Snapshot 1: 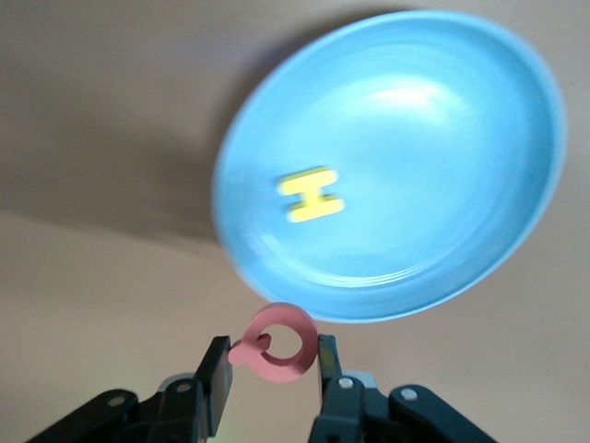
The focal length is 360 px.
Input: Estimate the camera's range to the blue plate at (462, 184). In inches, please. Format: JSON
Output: {"value_in": 8.9}
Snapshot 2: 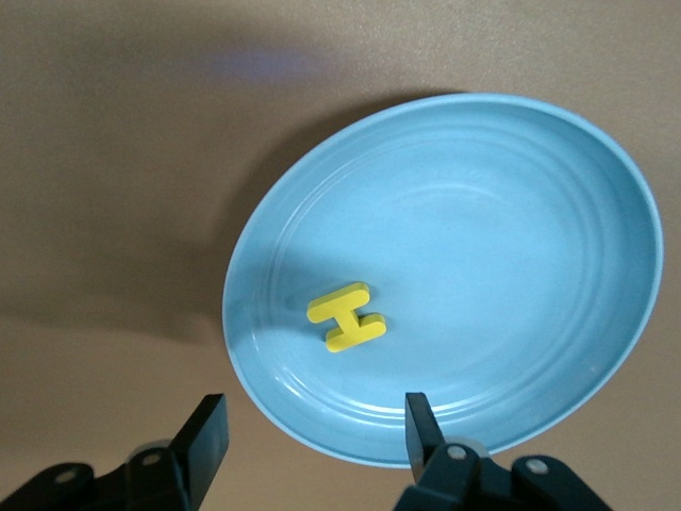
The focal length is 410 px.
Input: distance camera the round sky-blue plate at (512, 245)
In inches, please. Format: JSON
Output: {"value_in": 7.6}
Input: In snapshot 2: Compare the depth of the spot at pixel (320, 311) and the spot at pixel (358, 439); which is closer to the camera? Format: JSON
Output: {"value": "spot at pixel (320, 311)"}
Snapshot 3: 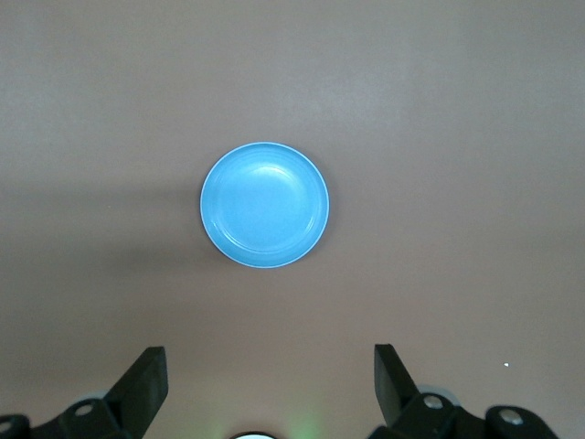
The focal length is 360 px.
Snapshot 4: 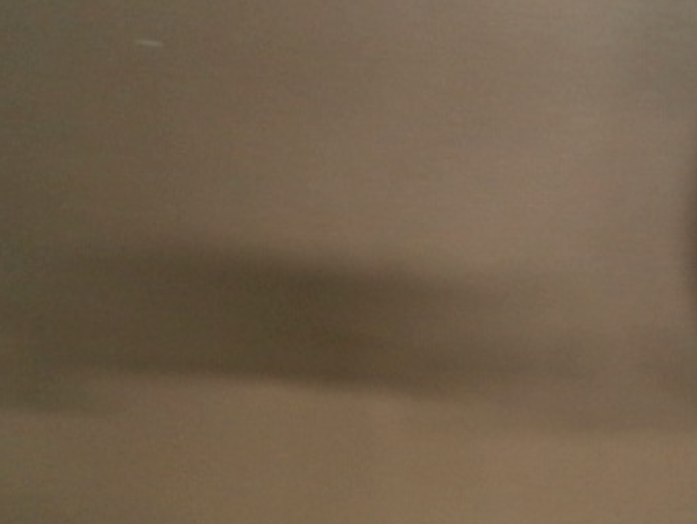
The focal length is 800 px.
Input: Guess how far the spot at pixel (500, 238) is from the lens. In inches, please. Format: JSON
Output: {"value_in": 8.2}
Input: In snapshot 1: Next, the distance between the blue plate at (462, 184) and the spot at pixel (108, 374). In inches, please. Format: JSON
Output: {"value_in": 12.4}
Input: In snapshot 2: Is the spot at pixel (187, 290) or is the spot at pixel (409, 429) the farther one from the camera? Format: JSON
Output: {"value": "spot at pixel (187, 290)"}
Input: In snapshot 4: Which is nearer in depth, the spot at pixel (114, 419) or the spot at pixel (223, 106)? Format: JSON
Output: {"value": "spot at pixel (223, 106)"}
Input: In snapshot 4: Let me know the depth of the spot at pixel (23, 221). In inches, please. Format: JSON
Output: {"value_in": 8.4}
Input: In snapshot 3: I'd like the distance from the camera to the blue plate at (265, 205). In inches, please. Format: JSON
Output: {"value_in": 22.1}
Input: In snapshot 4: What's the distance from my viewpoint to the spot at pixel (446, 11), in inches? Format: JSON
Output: {"value_in": 7.2}
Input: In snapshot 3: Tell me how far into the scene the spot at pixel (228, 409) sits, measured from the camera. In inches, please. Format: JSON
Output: {"value_in": 25.8}
